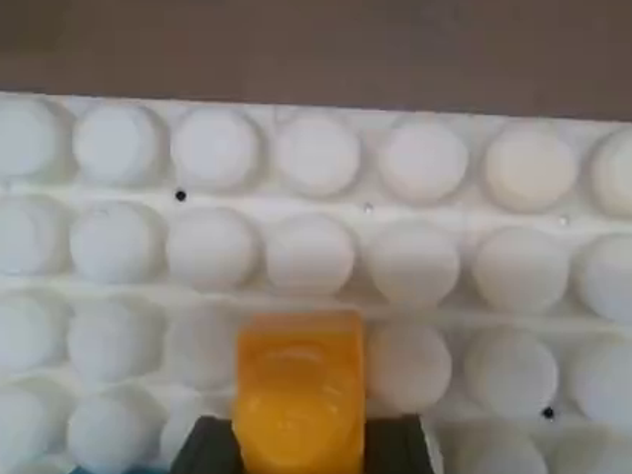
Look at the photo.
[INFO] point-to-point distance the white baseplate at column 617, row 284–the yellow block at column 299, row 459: 4.2 inches
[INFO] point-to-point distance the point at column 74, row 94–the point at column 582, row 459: 8.5 inches
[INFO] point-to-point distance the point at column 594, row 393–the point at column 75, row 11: 8.7 inches
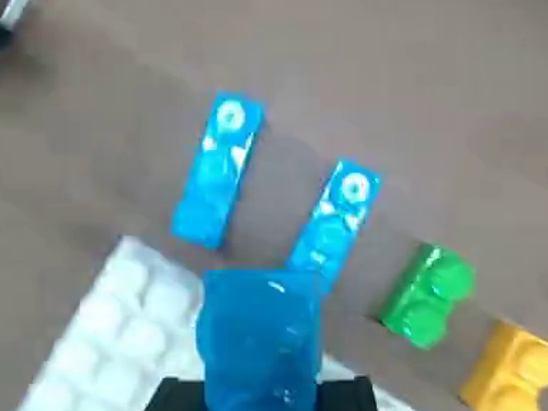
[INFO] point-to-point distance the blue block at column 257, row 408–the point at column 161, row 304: 9.5 inches
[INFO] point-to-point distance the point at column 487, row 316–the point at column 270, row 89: 8.8 inches
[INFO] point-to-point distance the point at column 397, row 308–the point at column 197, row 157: 6.2 inches
